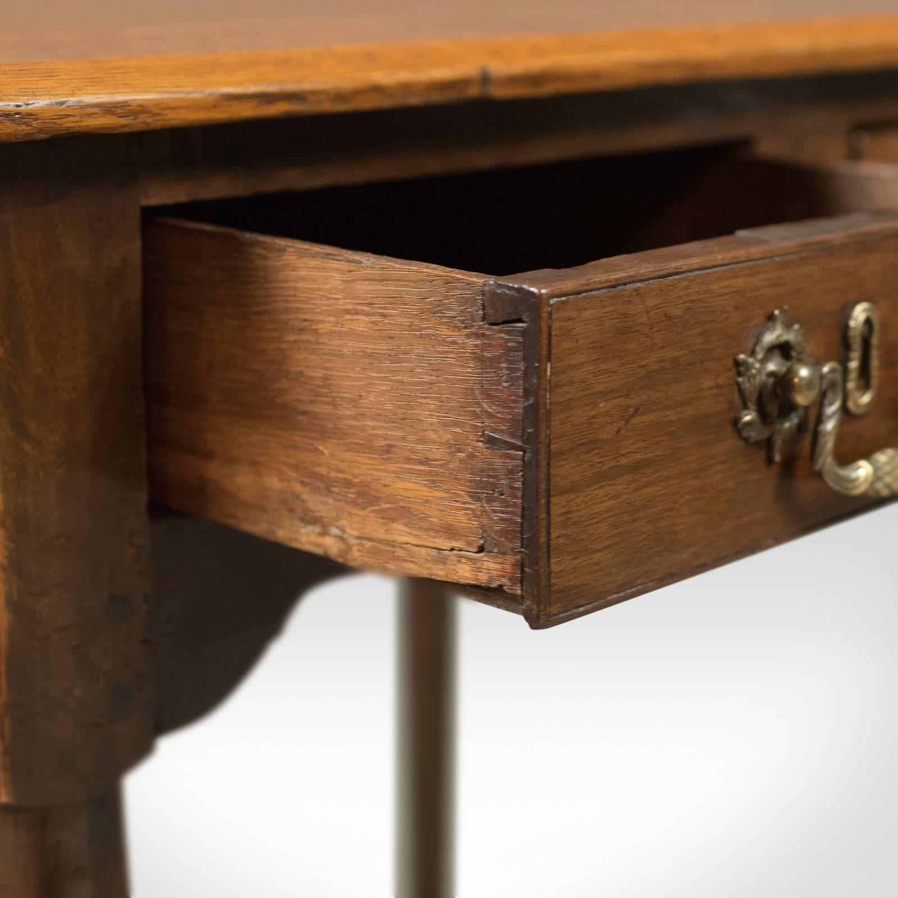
By my estimate, the keyhole at x=862, y=358 is 0.721 m from the camera.
The brass hardware at x=768, y=383 lies at roughly 0.677 m from the camera.
The point at x=309, y=301 is at a depth of 0.649 m.
By my estimate, the point at x=46, y=314 is 0.661 m from the camera.
The real-world distance between the keyhole at x=862, y=358 and the brass hardware at x=768, y=383 is approximately 0.056 m.
In camera coordinates, the point at x=163, y=603 has a depth of 0.726 m.
The distance between the lens and the point at x=328, y=387 is 0.651 m.
